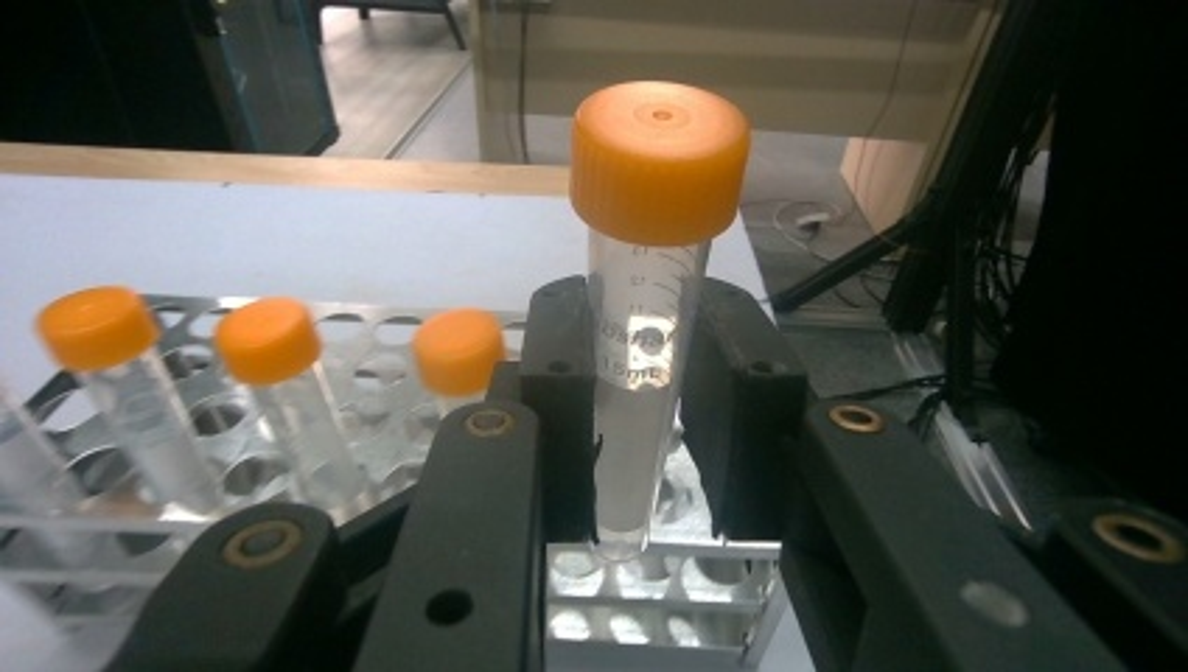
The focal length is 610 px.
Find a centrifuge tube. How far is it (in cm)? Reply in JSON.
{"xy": [96, 326], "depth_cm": 13.8}
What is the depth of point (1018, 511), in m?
1.07
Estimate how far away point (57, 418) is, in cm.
20.8
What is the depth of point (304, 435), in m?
0.15
